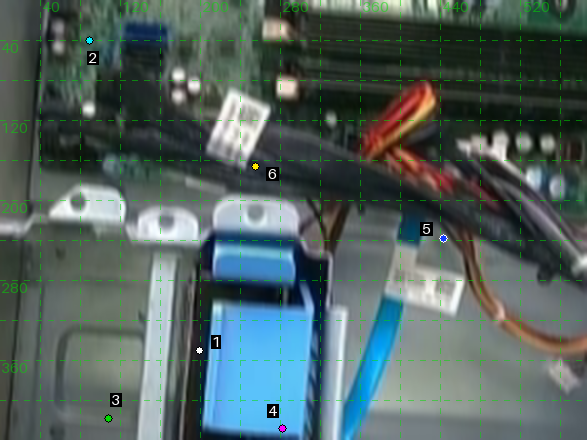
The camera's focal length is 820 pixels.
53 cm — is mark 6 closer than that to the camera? Yes.
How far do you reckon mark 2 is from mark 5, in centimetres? 15.3
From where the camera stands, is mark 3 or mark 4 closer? mark 4
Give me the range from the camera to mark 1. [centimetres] 17.1
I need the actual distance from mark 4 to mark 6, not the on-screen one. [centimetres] 9.3
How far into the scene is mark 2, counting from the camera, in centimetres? 30.2
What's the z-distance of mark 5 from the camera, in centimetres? 31.7
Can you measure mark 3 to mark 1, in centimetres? 16.2
